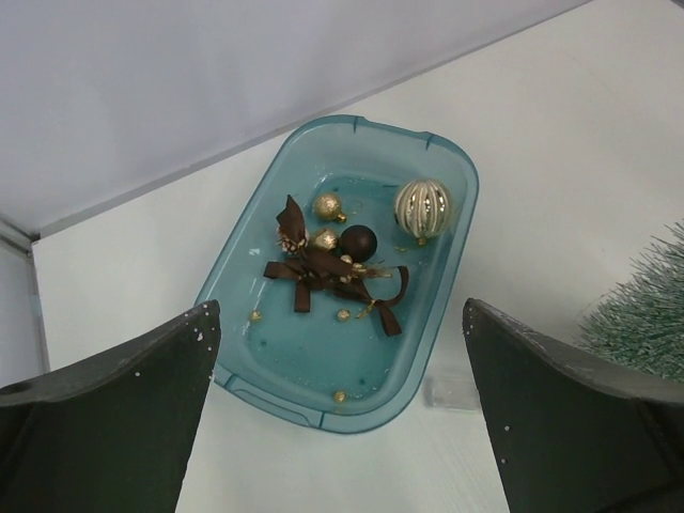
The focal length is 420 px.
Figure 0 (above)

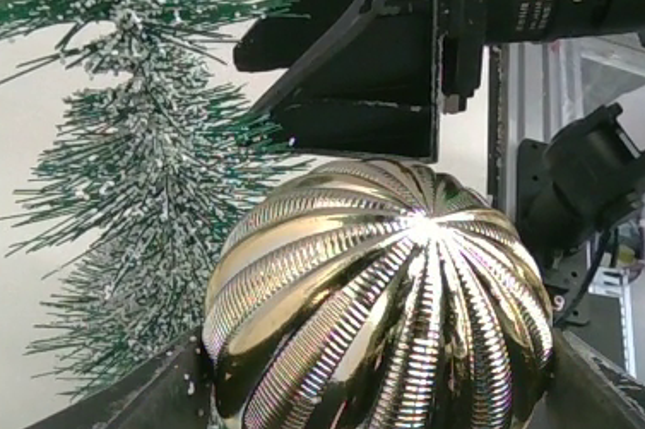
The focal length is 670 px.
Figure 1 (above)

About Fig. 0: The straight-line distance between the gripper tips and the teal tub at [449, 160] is 41 cm.
